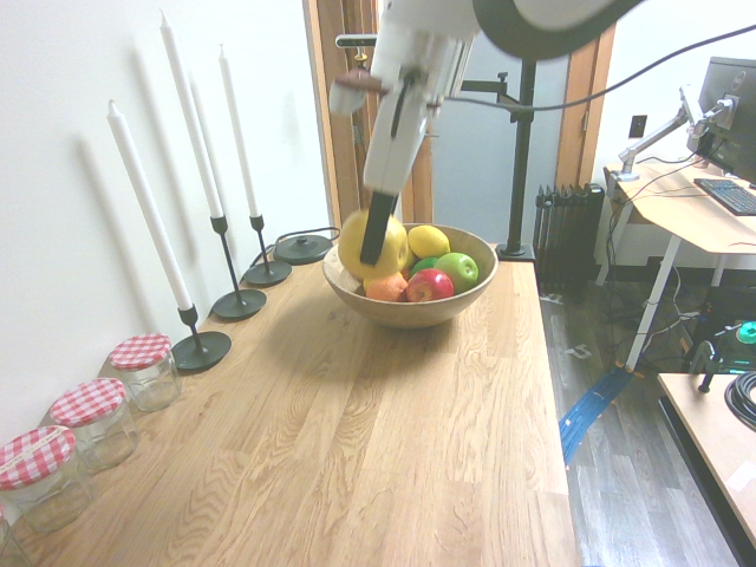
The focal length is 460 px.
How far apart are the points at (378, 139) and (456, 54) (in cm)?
10.8
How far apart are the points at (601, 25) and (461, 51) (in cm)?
13.3
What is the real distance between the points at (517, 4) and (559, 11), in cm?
2.6
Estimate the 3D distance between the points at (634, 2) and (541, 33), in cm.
5.8
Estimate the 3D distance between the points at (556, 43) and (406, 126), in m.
0.123
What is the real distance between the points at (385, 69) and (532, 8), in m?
0.154
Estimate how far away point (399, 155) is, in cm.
38.8
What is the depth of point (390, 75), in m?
0.416
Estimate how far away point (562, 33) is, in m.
0.302
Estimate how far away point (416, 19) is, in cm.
38.7
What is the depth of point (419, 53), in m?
0.398
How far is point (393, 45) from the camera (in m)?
0.404
